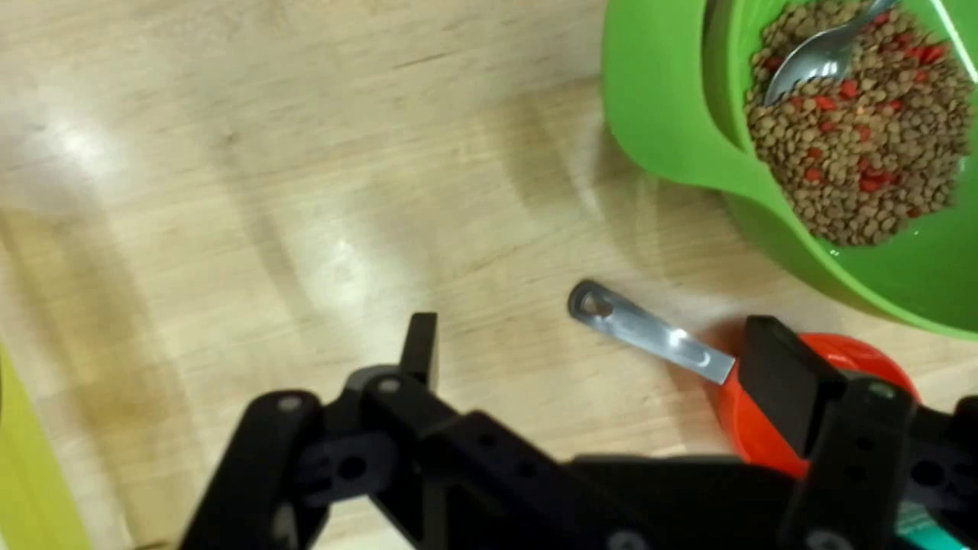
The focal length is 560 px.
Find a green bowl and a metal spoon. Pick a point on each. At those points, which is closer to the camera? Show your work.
Green bowl: at (661, 100), depth ≈ 18.3 cm
Metal spoon: at (817, 61), depth ≈ 25.3 cm
Comparison: 18.3 < 25.3
Closer to the camera: green bowl
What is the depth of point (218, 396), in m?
0.264
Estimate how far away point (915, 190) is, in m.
0.259
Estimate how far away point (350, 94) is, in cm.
26.0
